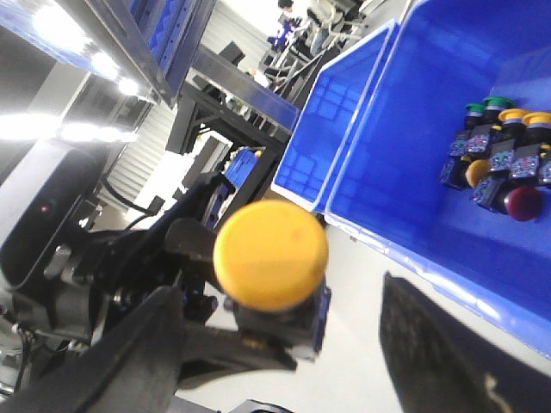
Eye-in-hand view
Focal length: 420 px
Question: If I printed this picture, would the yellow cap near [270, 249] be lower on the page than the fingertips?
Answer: no

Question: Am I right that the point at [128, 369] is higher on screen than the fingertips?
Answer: no

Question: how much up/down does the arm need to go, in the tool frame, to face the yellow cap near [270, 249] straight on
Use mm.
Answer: up: 6 mm

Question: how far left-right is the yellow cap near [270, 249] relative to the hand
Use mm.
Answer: left: 4 mm

